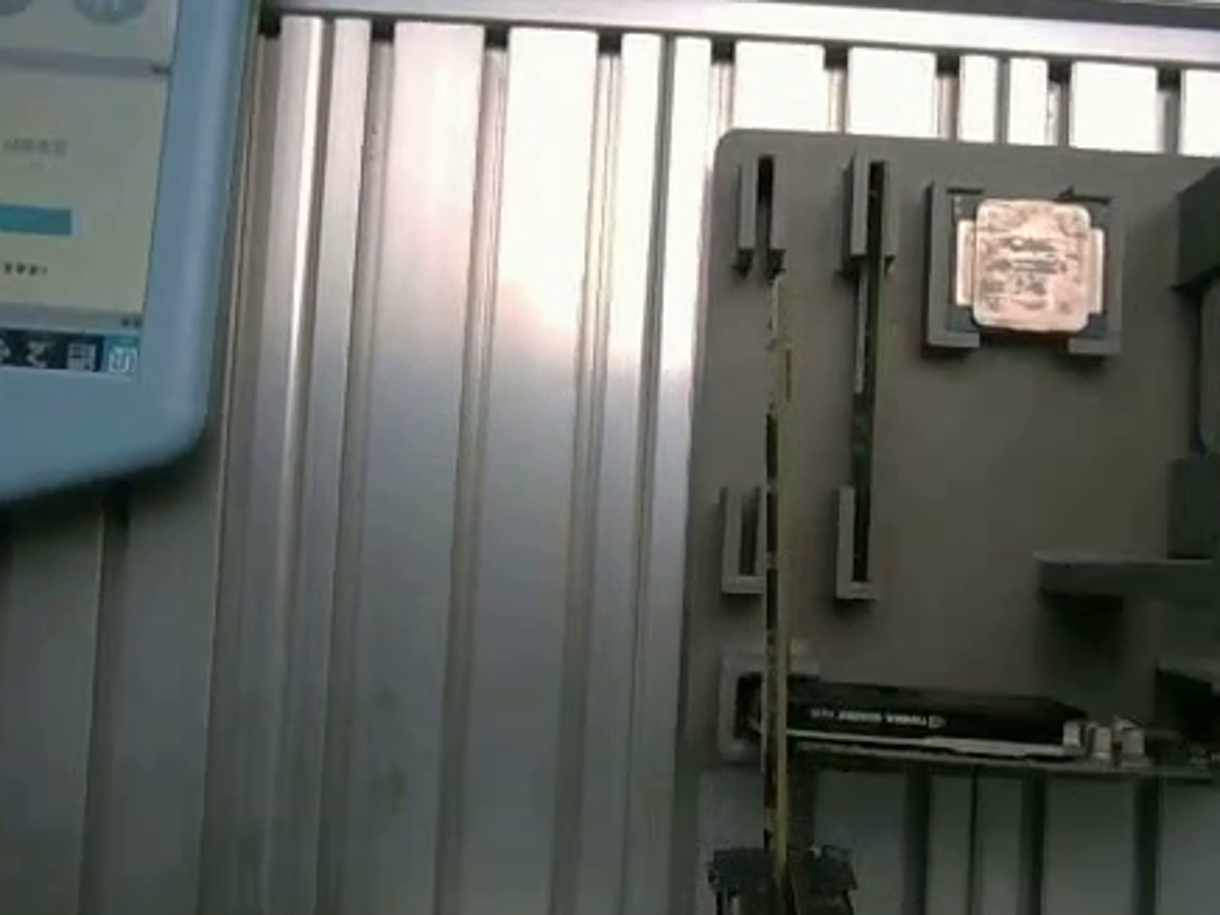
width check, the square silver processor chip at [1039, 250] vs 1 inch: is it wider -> yes
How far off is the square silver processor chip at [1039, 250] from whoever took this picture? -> 365 millimeters
